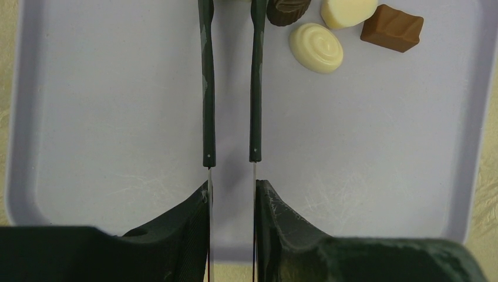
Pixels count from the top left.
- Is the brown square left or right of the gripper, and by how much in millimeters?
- right 100 mm
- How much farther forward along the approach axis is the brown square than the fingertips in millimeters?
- 85 mm
